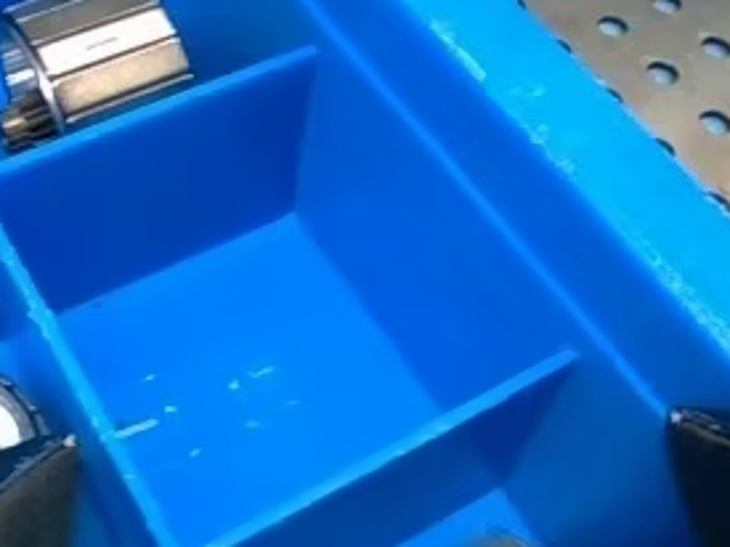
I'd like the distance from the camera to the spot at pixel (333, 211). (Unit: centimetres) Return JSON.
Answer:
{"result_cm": 17.0}
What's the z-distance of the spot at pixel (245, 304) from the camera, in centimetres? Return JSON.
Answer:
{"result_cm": 17.1}
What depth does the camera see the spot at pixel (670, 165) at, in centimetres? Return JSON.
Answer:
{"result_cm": 12.4}
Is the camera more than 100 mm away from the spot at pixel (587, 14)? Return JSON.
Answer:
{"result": true}
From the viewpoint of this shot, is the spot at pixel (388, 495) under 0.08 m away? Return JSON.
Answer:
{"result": false}
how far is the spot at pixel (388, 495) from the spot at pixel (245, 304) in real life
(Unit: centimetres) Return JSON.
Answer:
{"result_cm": 5.5}
